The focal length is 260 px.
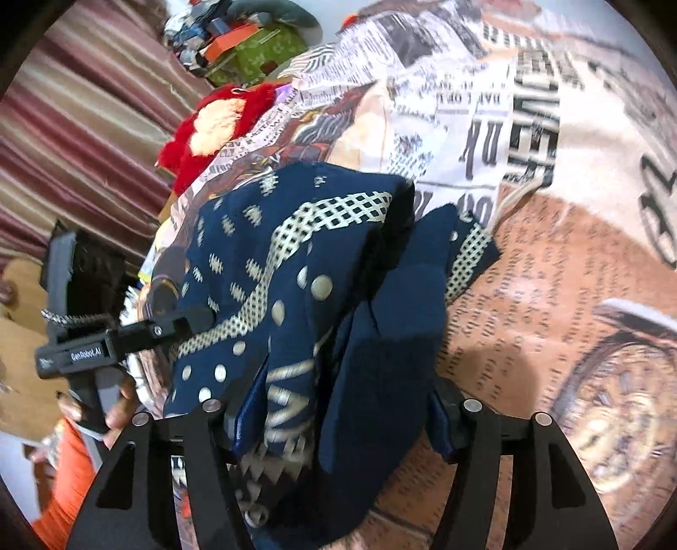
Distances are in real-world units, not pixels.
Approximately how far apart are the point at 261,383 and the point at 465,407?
0.070 m

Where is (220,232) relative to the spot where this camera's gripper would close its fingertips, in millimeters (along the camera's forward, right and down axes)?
(5, -69, -67)

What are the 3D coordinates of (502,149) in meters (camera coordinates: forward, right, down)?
(0.156, 0.127, -0.108)

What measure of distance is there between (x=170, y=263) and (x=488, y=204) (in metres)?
0.328

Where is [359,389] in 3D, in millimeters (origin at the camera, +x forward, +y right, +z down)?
(84, 6, 35)

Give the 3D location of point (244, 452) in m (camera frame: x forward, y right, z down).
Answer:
(0.067, -0.031, 0.053)

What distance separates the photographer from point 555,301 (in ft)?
0.388

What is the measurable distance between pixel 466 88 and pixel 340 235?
7.99 inches

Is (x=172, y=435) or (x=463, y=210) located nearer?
(x=172, y=435)

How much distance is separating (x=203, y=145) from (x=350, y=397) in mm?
505

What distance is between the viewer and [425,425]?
0.084 m

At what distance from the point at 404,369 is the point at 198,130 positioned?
0.550 m

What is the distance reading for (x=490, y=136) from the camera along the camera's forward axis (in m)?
0.160

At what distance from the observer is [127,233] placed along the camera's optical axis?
1.185 meters

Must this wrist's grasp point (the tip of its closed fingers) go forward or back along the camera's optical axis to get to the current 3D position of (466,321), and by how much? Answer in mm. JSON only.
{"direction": "forward", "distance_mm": 20}

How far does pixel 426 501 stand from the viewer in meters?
0.103

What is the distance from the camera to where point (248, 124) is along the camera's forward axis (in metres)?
0.398

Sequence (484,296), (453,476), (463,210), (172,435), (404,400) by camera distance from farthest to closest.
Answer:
(463,210), (484,296), (453,476), (404,400), (172,435)

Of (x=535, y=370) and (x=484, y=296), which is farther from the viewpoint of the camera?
(x=484, y=296)

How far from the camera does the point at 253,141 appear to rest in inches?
12.48

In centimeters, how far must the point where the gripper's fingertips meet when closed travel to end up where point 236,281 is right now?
7.0

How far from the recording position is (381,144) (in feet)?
0.775

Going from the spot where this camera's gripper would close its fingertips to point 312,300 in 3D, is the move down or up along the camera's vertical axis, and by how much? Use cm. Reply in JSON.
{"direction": "up", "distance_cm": 3.2}

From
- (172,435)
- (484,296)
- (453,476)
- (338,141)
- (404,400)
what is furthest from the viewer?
(338,141)

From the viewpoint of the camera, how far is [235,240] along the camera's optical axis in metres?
0.129

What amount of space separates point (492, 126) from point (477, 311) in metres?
0.152

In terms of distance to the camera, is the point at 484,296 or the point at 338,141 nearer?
the point at 484,296
